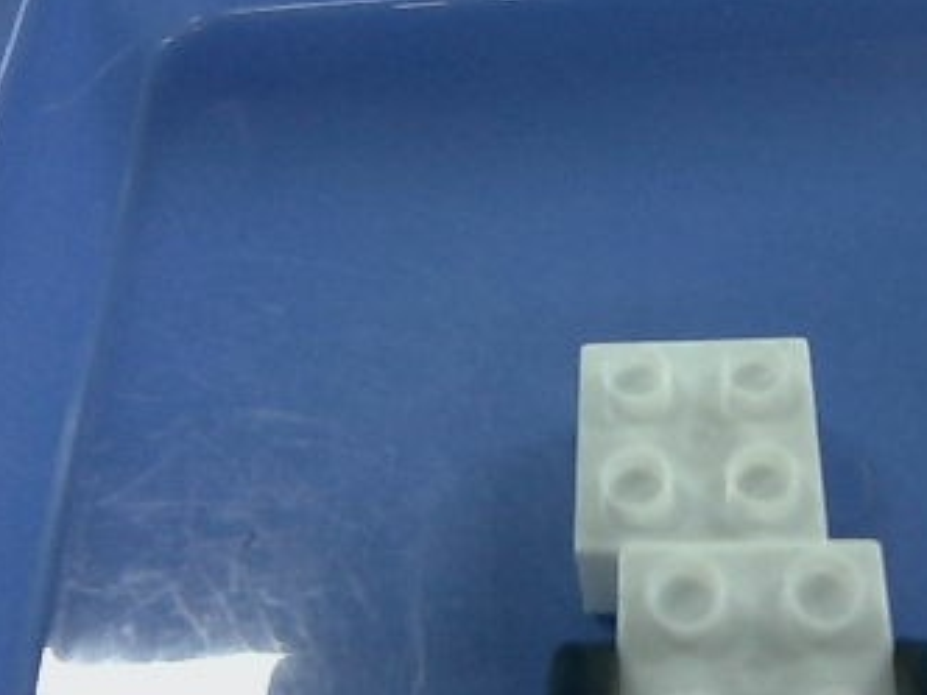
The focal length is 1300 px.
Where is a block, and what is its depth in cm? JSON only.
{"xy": [699, 450], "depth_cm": 17.1}
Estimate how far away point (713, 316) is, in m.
0.210
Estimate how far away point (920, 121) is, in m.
0.236
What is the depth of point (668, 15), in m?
0.255
